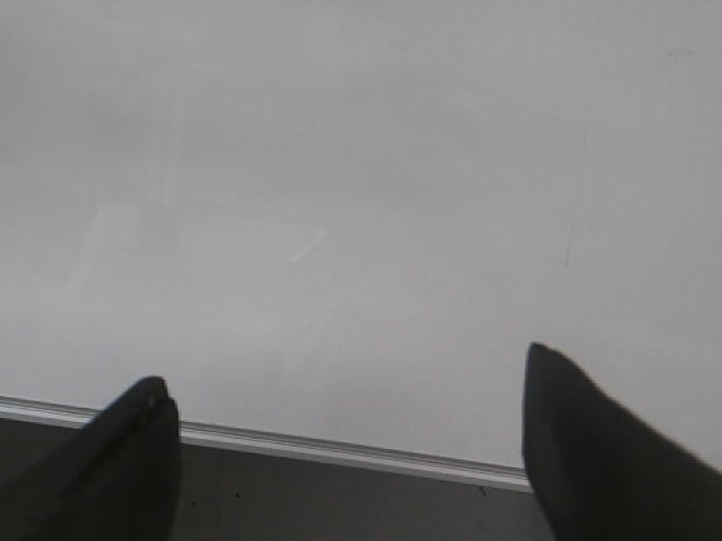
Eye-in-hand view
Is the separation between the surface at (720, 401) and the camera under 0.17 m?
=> no
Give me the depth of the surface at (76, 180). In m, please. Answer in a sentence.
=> The range from the camera to the surface at (76, 180) is 0.307 m.
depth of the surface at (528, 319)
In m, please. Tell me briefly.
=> The scene depth at the surface at (528, 319) is 0.327 m.
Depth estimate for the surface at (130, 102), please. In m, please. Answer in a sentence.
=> Measured from the camera, the surface at (130, 102) is 0.284 m away.
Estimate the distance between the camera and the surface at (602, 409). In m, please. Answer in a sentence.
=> In camera coordinates, the surface at (602, 409) has a depth of 0.096 m.
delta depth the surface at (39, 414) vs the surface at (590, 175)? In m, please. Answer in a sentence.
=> The depth of the surface at (39, 414) exceeds that of the surface at (590, 175) by 0.109 m.
